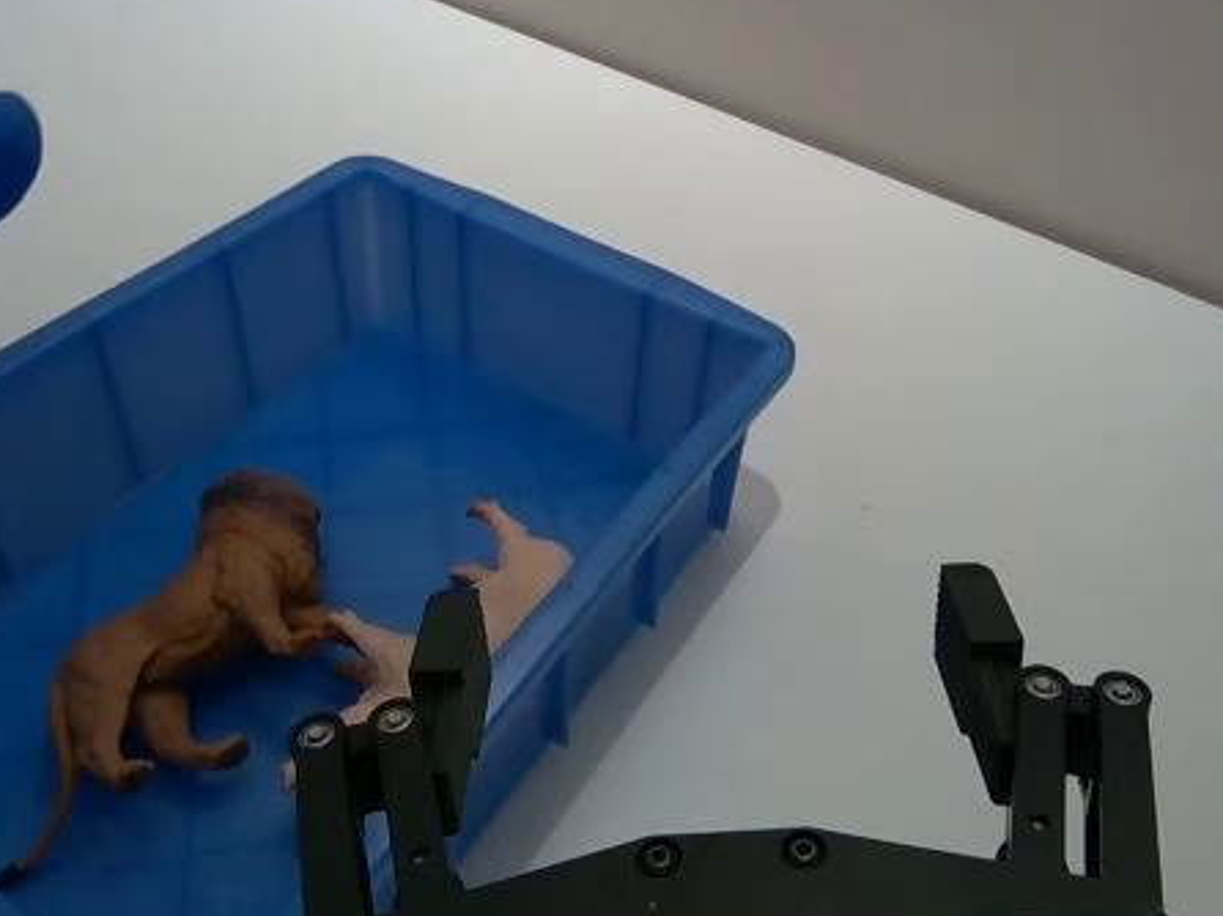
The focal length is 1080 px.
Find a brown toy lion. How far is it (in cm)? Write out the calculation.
Position in the image: (250, 580)
Edges: (87, 634), (238, 762)
Size in the image = √((238 - 87)² + (762 - 634)²) = 198 px
Actual size ≈ 5.2 cm
Distance = focal length × actual size / size in the image = 1080 × 5.2 / 198 = 28.4 cm
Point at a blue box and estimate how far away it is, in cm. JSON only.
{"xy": [390, 338], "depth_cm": 41.4}
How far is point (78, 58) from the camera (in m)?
0.57
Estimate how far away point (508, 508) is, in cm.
35.9
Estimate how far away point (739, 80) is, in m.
0.59
